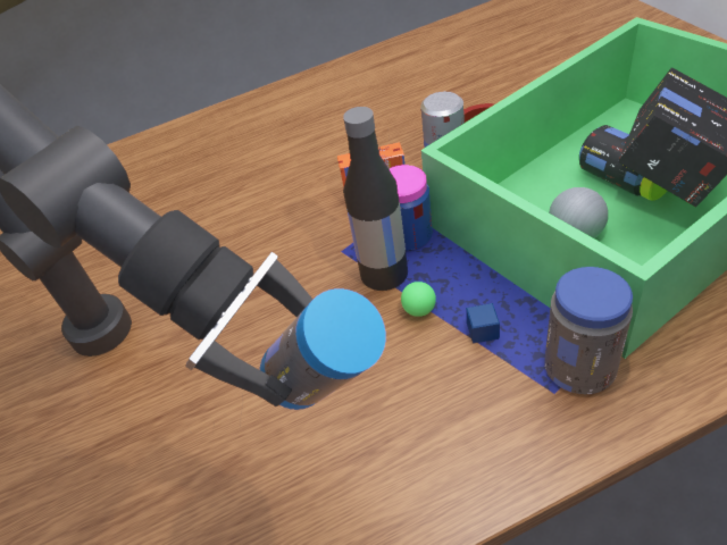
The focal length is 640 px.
**Question:** Would you say the spot at column 576, row 185 is behind the box at column 684, row 137, depth-wise, from the camera's view? Answer yes or no.
**Answer:** Yes.

**Question:** How far away from the viewer does the cube at column 483, row 323 sit? Answer in metres. Reply in plain English.
**Answer:** It's 0.693m away.

**Question:** Between the spot at column 566, row 354 and the ball at column 418, row 299, how far is it? Answer in metres. Reply in plain English.
**Answer:** Looks like 0.175m.

**Question:** I'm wondering how far the jar at column 587, row 329 is from the cube at column 483, row 323. Answer in metres. Reply in plain English.
**Answer:** Roughly 0.134m.

